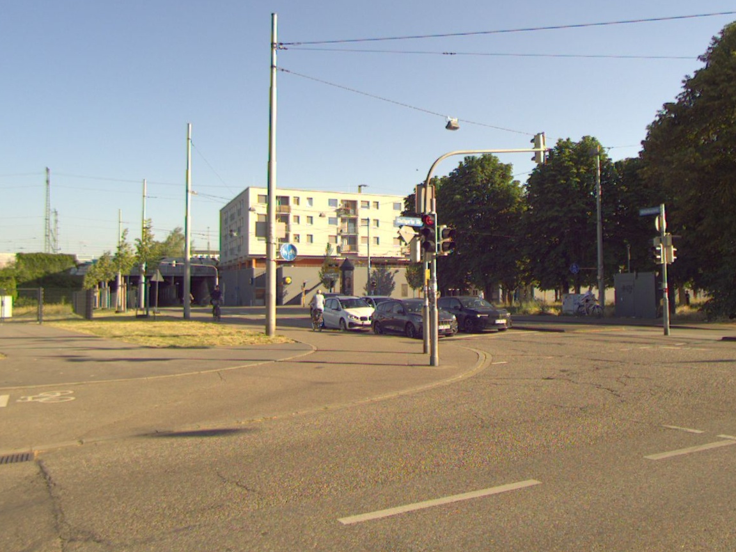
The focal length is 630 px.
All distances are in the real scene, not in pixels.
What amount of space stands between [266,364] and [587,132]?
44097 mm

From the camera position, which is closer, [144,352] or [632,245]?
[144,352]

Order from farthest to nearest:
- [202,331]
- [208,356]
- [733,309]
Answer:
[733,309], [202,331], [208,356]

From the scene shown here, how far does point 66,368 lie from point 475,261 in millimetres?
46007

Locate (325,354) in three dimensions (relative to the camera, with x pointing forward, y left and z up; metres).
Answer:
(14.54, 0.94, -1.71)

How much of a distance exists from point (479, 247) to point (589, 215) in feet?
40.0

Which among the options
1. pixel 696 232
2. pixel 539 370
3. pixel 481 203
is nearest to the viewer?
pixel 539 370

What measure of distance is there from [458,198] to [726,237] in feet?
82.3

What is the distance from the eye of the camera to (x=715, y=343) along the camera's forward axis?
15.0 metres

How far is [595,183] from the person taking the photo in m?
47.0

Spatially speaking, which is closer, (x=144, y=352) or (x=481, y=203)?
(x=144, y=352)

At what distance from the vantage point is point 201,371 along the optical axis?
1216 centimetres

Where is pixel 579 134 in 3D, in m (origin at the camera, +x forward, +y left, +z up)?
(50.00, -17.27, 11.02)

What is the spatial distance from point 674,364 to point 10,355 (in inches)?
556

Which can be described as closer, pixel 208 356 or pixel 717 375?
pixel 717 375

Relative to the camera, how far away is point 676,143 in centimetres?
3298

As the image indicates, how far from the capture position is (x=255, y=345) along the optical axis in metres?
16.5

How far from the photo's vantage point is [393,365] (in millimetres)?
12951

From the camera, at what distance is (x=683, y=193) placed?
37415mm

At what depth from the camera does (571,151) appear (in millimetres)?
48378

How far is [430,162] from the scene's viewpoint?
1655 centimetres

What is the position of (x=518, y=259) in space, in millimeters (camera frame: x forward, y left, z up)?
(61429, -14987, 1594)

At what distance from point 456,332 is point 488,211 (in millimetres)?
36489
